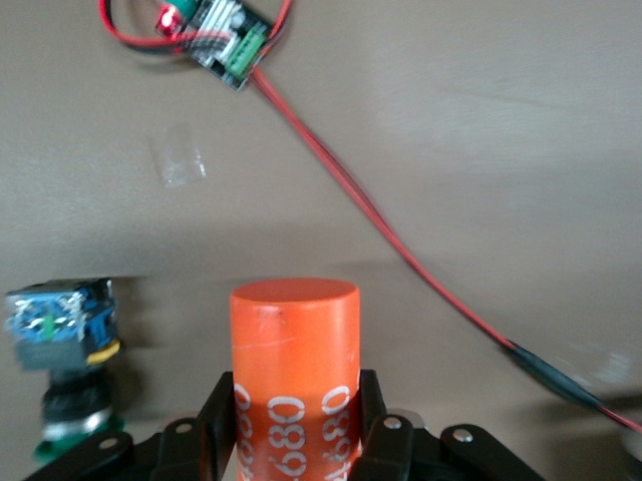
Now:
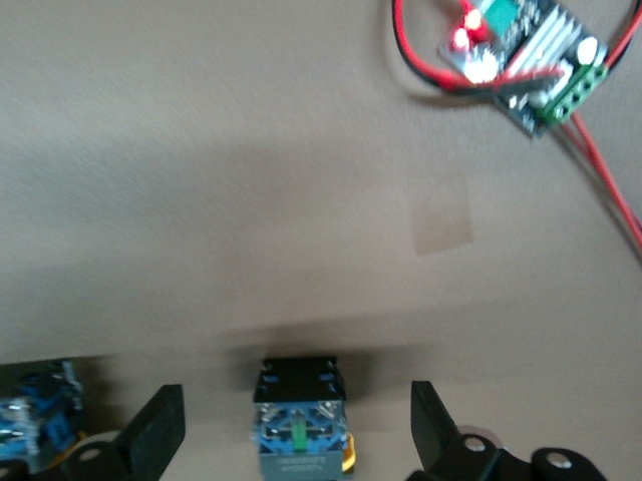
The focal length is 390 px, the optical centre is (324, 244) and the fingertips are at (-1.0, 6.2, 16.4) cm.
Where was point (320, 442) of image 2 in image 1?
[64, 333]
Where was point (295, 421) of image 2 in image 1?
[44, 314]
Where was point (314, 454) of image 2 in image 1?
[58, 343]
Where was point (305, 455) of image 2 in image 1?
[51, 344]
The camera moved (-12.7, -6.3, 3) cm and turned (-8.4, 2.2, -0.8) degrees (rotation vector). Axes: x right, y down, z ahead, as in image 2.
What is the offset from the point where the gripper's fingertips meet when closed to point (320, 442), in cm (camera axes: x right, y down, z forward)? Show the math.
In image 1: (64, 333)
Lens distortion: small
Corrected for the turn = (64, 333) rotated by (8.4, -2.2, 0.8) degrees = (47, 272)
Parallax in x = 47 − 320 = -273 px
Pixels from centre = 47 − 324 = -277 px
Depth = (focal length × move right − pixels from centre × move ahead) ÷ parallax = (390 × (-12.7) − (-277) × 3) ÷ (-273) = (-4953 − (-831)) ÷ (-273) = -4122 ÷ (-273) = 15.1 cm
Right of the camera = (x − centre x) × depth ÷ focal length = (320 − 324) × 15.1 ÷ 390 = -0.2 cm
Down from the camera = (y − centre y) × depth ÷ focal length = (442 − 244) × 15.1 ÷ 390 = 7.7 cm
Offset = (right, down, depth) − fingertips = (-0.2, 7.7, 15.1) − (-1.0, 6.2, 16.4) = (0.8, 1.5, -1.3) cm
Between the fingers? maybe
